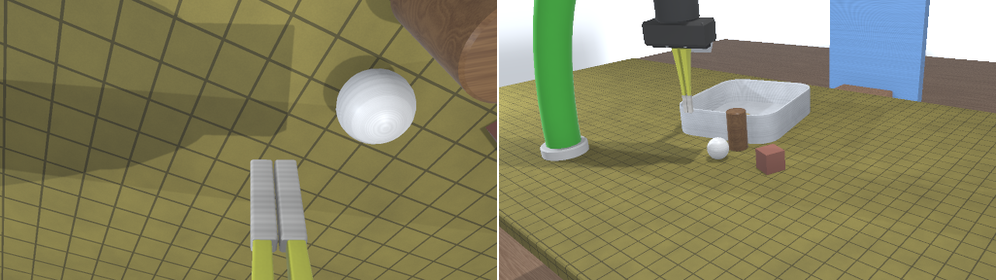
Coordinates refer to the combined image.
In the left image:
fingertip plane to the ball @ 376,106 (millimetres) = 45
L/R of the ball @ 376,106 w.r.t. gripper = right
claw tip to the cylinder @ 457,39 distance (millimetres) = 74
